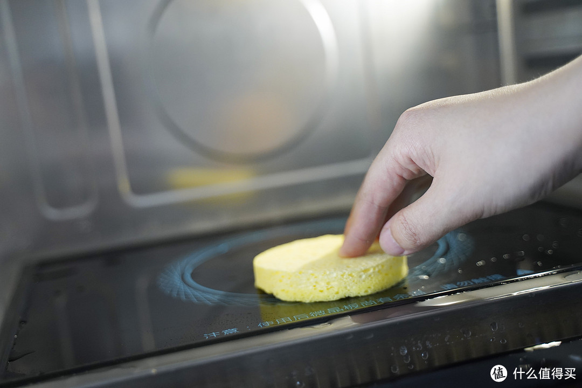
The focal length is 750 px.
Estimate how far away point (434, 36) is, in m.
0.57
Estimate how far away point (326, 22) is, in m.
0.55
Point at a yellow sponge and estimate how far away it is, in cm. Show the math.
Location: (325, 270)
Endpoints: (254, 270), (407, 270)
Size in the image = 407 − 254 = 153 px
True size ≈ 8.0 cm
Depth = focal length × true size ÷ size in the image = 750 × 8.0 ÷ 153 = 39.2 cm
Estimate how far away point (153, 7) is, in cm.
52.6
